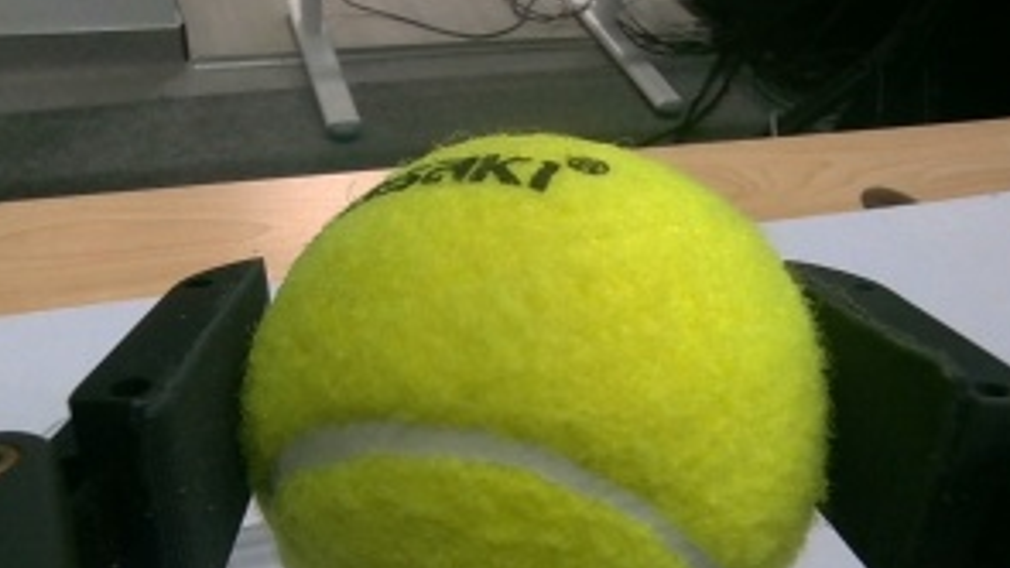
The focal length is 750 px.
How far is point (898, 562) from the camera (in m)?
0.085
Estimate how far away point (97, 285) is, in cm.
35.3
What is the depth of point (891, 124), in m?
1.417
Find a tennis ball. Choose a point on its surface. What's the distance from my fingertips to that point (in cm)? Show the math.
Where the fingertips would meet: pixel (505, 344), depth ≈ 10.8 cm
Tennis ball: pixel (535, 378), depth ≈ 7.0 cm
Ahead = object depth − fingertip depth = 7.0 − 10.8 = -3.8 cm
Right of the fingertips ≈ 0.1 cm
Down from the fingertips ≈ 0.5 cm
Straight-line distance = √(ahead² + right² + down²) = √((-3.8)² + 0.1² + 0.5²) = 3.8 cm
